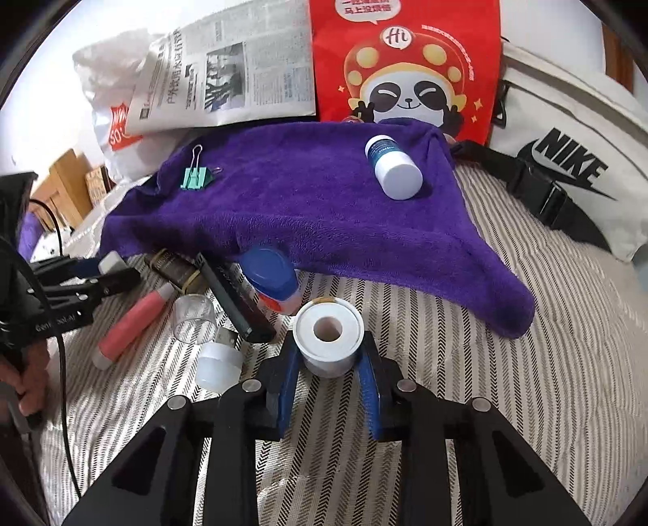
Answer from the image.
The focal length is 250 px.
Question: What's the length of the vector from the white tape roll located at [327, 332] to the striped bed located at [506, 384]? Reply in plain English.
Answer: A straight line from the white tape roll located at [327, 332] to the striped bed located at [506, 384] would be 10.2 centimetres long.

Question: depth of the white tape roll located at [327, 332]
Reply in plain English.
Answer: Along the camera's viewing axis, the white tape roll located at [327, 332] is 10.9 centimetres out.

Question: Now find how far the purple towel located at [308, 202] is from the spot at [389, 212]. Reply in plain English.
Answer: Measured point to point, the spot at [389, 212] and the purple towel located at [308, 202] are 6.7 centimetres apart.

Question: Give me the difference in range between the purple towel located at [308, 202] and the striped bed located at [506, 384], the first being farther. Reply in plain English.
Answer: The additional distance from the camera to the purple towel located at [308, 202], beyond the striped bed located at [506, 384], is 10.4 centimetres.

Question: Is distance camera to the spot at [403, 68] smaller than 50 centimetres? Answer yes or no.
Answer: Yes.

